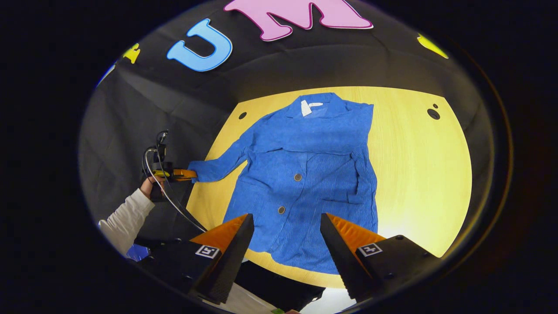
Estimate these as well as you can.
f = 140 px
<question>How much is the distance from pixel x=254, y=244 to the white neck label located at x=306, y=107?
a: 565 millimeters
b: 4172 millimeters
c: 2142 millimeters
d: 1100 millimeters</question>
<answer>a</answer>
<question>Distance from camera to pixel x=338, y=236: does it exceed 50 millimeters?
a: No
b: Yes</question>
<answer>b</answer>
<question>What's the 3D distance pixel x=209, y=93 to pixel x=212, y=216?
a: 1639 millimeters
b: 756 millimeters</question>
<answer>b</answer>
